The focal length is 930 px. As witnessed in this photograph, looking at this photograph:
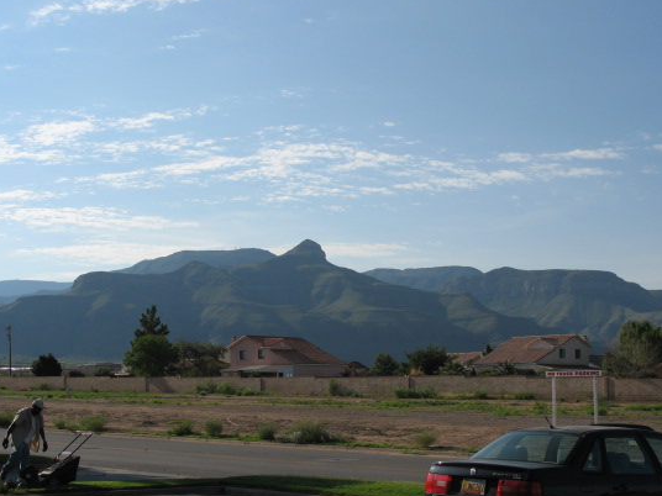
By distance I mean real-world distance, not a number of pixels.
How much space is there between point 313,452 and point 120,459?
5.83 m

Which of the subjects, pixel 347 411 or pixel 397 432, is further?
pixel 347 411

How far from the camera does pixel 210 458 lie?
81.2 feet

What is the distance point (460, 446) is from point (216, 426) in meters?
9.52

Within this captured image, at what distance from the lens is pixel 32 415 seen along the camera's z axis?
54.8ft

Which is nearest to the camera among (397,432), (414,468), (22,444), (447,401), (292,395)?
(22,444)

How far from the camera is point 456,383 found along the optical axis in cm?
6383

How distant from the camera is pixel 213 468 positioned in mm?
21721

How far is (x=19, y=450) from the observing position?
16245 millimetres

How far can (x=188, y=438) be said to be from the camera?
32.2 metres

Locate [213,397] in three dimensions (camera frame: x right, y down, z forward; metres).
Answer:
(-8.62, 10.97, 67.56)

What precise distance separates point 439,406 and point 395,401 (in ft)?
18.8

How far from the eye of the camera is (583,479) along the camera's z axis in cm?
942

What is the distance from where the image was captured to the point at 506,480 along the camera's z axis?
30.4ft

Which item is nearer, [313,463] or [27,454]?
[27,454]

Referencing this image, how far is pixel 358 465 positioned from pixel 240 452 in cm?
585

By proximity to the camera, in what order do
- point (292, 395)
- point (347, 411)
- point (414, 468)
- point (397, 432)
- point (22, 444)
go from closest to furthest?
point (22, 444) → point (414, 468) → point (397, 432) → point (347, 411) → point (292, 395)

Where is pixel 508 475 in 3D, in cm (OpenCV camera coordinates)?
(178, 230, 930)

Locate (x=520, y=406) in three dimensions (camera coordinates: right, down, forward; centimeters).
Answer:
(1040, 871, 5074)

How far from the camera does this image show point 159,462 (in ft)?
76.8

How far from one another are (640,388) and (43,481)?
43359 mm

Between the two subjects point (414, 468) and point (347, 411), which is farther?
point (347, 411)

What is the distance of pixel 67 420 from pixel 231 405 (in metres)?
14.0
